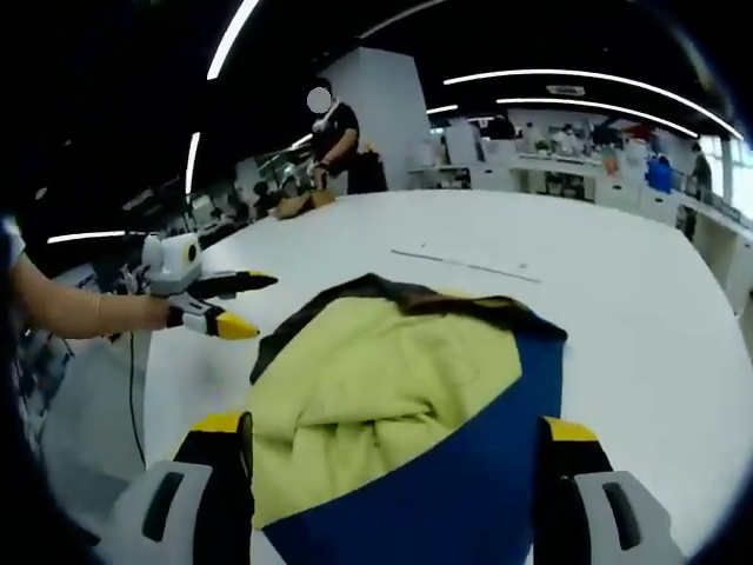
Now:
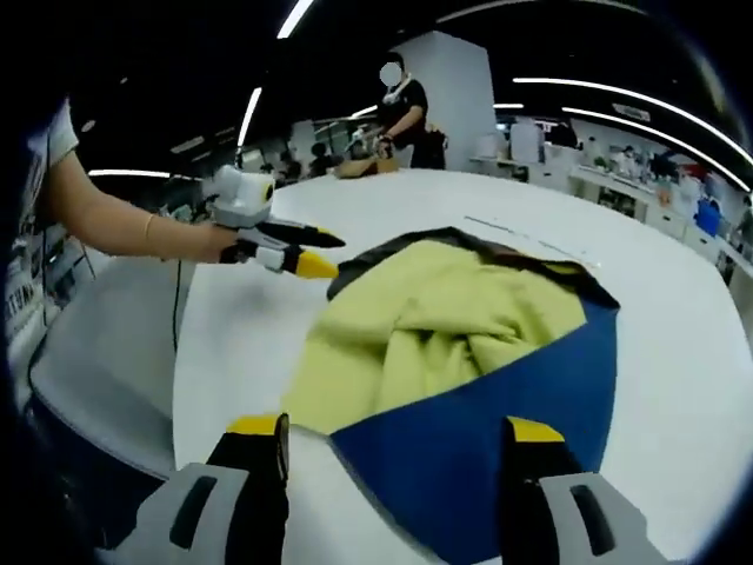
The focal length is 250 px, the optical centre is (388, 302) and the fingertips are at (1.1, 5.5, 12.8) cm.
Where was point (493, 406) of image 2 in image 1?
[404, 502]
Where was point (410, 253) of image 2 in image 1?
[324, 319]
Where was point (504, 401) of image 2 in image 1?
[415, 495]
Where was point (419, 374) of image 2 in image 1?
[326, 473]
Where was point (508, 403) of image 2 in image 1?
[421, 496]
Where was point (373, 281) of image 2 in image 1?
[286, 362]
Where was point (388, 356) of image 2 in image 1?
[293, 457]
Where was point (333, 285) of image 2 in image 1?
[255, 367]
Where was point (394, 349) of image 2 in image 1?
[298, 449]
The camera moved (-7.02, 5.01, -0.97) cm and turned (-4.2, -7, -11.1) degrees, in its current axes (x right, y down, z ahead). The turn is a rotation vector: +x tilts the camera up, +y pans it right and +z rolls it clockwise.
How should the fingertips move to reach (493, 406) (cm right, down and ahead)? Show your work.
In image 1: (404, 502)
Lens distortion: too large to triangulate
Estimated depth ~ 13.3 cm
Right of the camera ~ 6.3 cm
Down from the camera ~ 6.3 cm
From the fingertips = (right, down, depth) - fingertips = (6.3, 6.3, 13.3) - (1.1, 5.5, 12.8) = (5.2, 0.8, 0.5) cm
Would closing now pinch that exact spot? no
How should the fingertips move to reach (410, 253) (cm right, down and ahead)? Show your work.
In image 1: (324, 319)
Lens distortion: small
Without the rotation = (324, 319) rotated by (4.2, 7, 11.1) degrees = (355, 291)
Disparity in x = 355 - 410 = -55 px
Pixels from centre = 355 - 388 = -33 px
Depth = (focal length * move right - pixels from centre * move ahead) / disparity = (250 * (-7.02) - (-33) * (-0.97)) / (-55) = (-1755 - 32.01) / (-55) = -1787.01 / (-55) = 32.5 cm
Right of the camera = (x - centre x) * depth / focal length = (410 - 388) * 32.5 / 250 = 2.9 cm
Down from the camera = (y - centre y) * depth / focal length = (253 - 302) * 32.5 / 250 = -6.4 cm
From the fingertips = (right, down, depth) - fingertips = (2.9, -6.4, 32.5) - (1.1, 5.5, 12.8) = (1.8, -11.9, 19.7) cm
Would closing now pinch that exact spot? no
